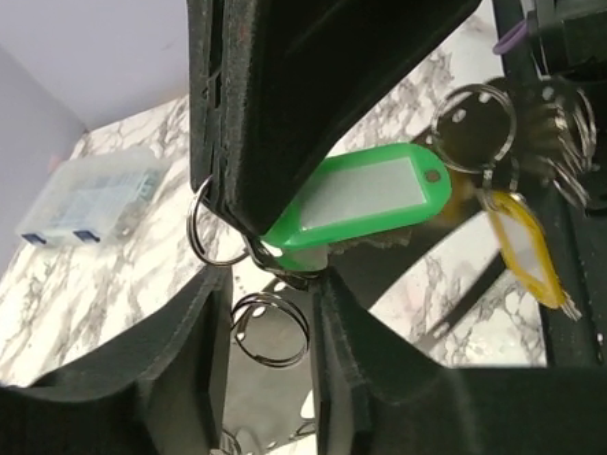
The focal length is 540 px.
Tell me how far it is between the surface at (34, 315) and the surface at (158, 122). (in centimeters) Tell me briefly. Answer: Roughly 33.9 centimeters.
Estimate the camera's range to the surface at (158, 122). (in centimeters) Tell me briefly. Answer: 83.4 centimeters from the camera.
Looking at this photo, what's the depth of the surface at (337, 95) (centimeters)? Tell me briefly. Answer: Looks like 12.0 centimeters.
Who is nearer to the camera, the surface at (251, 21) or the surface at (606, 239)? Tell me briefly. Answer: That would be the surface at (251, 21).
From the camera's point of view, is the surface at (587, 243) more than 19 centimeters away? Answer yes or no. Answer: Yes.
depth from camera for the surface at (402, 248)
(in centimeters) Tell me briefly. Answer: Estimated at 46.7 centimeters.
